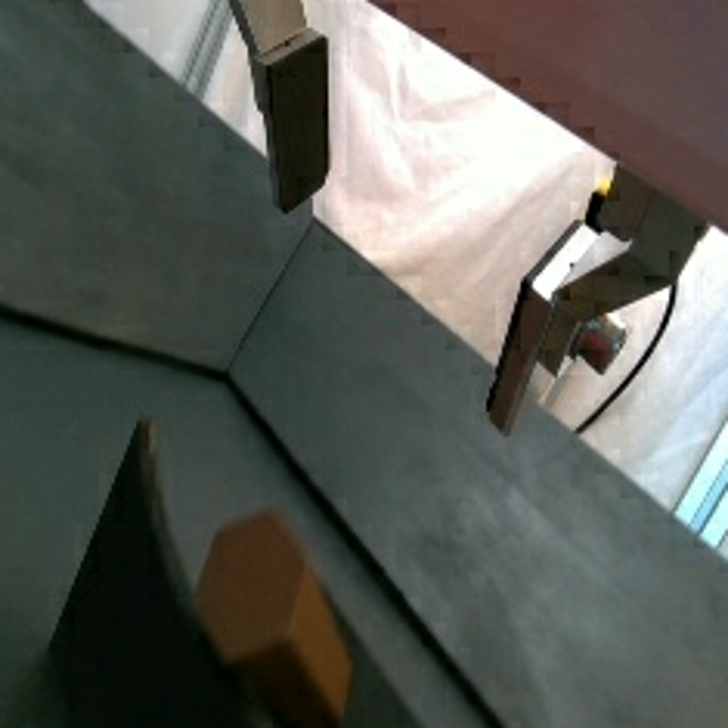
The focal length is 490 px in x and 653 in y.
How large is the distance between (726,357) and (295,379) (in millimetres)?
412

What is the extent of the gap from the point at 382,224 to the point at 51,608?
1.738 feet

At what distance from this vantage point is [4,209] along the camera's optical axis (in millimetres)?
317

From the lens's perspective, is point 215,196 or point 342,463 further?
point 215,196

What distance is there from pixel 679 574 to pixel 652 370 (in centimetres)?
18.7

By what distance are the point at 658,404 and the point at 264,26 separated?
1.599 ft

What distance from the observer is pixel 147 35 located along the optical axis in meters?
0.905

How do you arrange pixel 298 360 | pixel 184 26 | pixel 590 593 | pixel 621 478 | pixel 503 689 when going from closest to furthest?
pixel 503 689 → pixel 590 593 → pixel 621 478 → pixel 298 360 → pixel 184 26

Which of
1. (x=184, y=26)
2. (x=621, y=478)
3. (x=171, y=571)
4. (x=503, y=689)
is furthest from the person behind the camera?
(x=184, y=26)

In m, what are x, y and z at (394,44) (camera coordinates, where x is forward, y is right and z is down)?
(0.687, 0.044, -0.337)

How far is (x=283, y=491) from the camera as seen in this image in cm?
38.1

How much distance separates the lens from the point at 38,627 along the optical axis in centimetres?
17.5

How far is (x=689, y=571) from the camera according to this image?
0.356m

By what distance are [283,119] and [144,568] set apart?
0.111 m

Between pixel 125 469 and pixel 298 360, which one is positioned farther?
pixel 298 360

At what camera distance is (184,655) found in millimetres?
135

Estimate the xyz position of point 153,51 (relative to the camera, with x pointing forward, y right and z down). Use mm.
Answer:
(921, -400, -446)

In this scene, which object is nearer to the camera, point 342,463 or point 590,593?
point 590,593

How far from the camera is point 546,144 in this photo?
560 millimetres

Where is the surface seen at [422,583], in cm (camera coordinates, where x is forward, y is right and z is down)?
(34.8, 4.2, 11.9)

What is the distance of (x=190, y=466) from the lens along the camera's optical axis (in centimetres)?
32.2

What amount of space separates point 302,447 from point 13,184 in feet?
0.818

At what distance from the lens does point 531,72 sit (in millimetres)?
74
